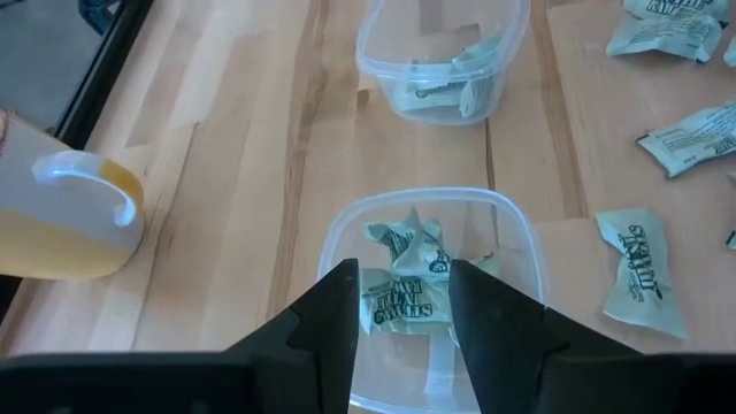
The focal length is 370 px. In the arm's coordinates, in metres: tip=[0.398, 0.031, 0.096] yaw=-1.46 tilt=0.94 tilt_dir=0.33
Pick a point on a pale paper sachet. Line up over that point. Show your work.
Pale paper sachet: pixel (642, 305)
Where the gripper would land: (437, 329)
Offset right in the image ≈ 0.083 m
Offset up in the image ≈ 0.006 m
Image right, in the arm's axes = (cos(yaw), sin(yaw)) = (cos(-1.46), sin(-1.46)) = (0.111, -0.994)
Image up, in the arm's axes = (-sin(yaw), cos(yaw)) = (0.994, 0.111)
Move = offset right × image right + offset up × image up = 0.083 × (0.111, -0.994) + 0.006 × (0.994, 0.111) = (0.015, -0.082) m
Target = tip + move = (0.398, 0.031) + (0.015, -0.082) = (0.413, -0.051) m
Distance to move = √(0.015² + (-0.082)²) = 0.083 m
Lined up before the move (within 0.02 m)? 0.083 ≥ 0.02, so no
